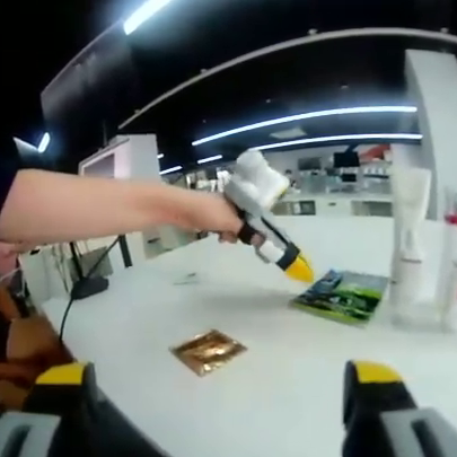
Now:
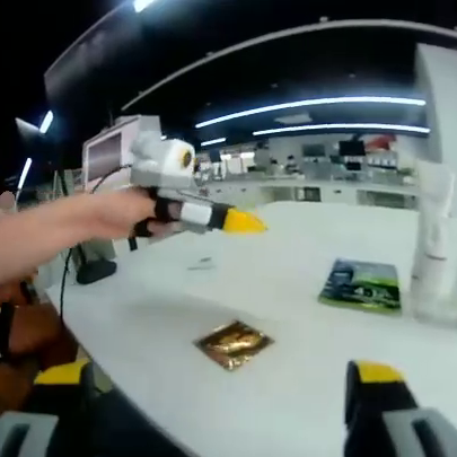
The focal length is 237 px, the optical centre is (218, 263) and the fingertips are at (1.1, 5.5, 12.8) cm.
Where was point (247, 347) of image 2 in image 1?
[220, 354]
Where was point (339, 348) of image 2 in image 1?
[307, 354]
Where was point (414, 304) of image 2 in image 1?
[392, 309]
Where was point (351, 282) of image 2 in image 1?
[331, 291]
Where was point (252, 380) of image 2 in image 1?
[224, 386]
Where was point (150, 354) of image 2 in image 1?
[132, 361]
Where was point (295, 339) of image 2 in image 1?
[267, 346]
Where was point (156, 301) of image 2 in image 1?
[143, 313]
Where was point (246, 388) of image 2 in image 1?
[215, 392]
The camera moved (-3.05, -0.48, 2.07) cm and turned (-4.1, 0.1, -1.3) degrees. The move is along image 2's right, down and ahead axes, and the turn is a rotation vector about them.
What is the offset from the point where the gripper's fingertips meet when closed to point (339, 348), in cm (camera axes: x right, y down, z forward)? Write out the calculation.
Match in image 1: (307, 354)
Lens distortion: too large to triangulate
Depth ≈ 20.5 cm
Right of the camera ≈ 12.2 cm
Down from the camera ≈ 8.6 cm
Offset = (right, down, depth) - fingertips = (12.2, 8.6, 20.5) - (1.1, 5.5, 12.8) = (11.1, 3.1, 7.7) cm
Between the fingers? no
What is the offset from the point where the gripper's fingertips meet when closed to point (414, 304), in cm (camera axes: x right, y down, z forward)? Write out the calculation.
Match in image 1: (392, 309)
Lens distortion: too large to triangulate
Depth ≈ 21.6 cm
Right of the camera ≈ 24.5 cm
Down from the camera ≈ 5.1 cm
Offset = (right, down, depth) - fingertips = (24.5, 5.1, 21.6) - (1.1, 5.5, 12.8) = (23.4, -0.4, 8.8) cm
Between the fingers? no
